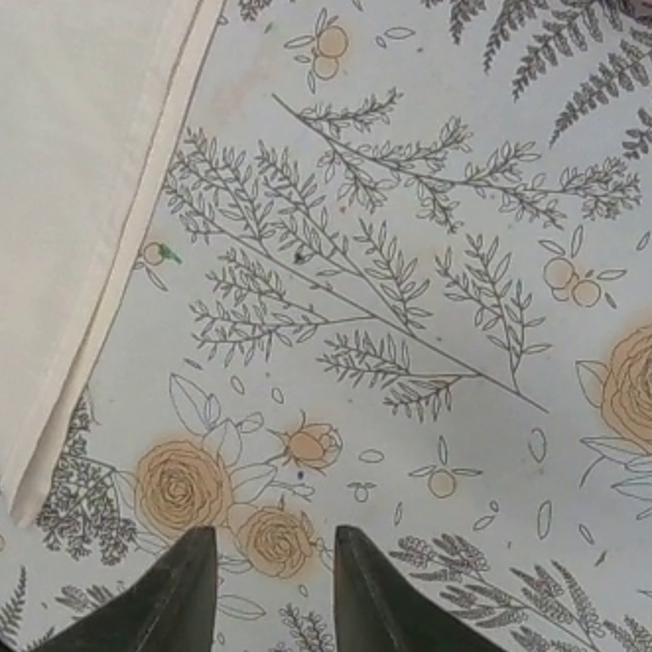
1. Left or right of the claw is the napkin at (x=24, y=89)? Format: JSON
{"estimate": "left"}
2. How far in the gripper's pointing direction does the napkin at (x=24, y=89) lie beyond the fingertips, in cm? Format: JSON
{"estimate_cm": 20.5}
